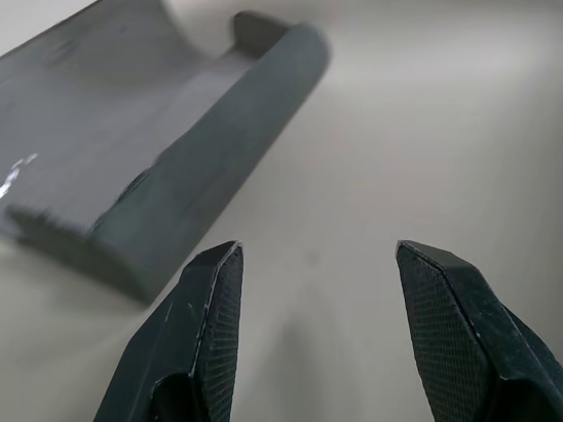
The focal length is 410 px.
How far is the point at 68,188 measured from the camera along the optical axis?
0.176 metres

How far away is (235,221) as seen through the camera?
16.4cm

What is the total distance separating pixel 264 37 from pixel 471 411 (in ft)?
0.643

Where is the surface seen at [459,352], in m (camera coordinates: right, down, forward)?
(0.030, 0.024, 0.067)

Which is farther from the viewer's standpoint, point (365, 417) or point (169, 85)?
point (169, 85)

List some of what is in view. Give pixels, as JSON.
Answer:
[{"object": "case", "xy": [149, 154]}]

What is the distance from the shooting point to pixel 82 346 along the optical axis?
130 mm

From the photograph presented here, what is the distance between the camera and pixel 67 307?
13.9 cm

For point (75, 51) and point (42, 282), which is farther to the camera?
point (75, 51)

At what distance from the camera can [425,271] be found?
0.084 metres

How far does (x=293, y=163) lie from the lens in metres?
0.183

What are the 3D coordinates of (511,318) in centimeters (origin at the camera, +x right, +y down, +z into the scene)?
(3.8, 1.8, 6.5)

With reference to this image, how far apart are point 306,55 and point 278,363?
13.9 cm

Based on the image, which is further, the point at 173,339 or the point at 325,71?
the point at 325,71

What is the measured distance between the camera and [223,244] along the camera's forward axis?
0.115m

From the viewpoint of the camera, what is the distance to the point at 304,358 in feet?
0.403

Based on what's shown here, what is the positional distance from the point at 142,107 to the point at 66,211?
7.4 centimetres
